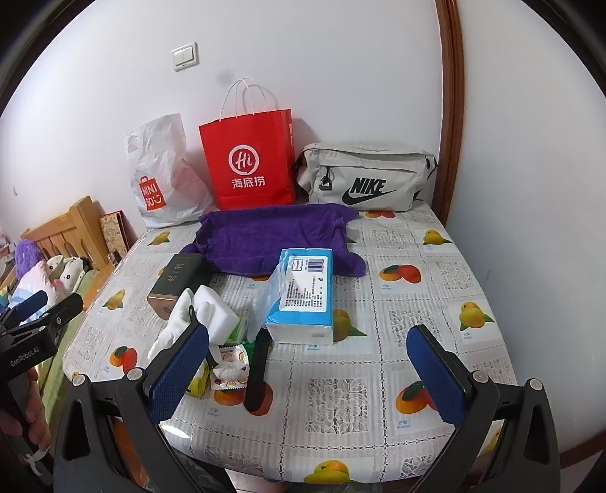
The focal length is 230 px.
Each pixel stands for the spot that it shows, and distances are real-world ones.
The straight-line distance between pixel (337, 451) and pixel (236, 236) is 50.0 cm.
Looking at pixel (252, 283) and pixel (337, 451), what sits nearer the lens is pixel (337, 451).
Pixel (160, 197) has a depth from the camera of 54.1 cm.
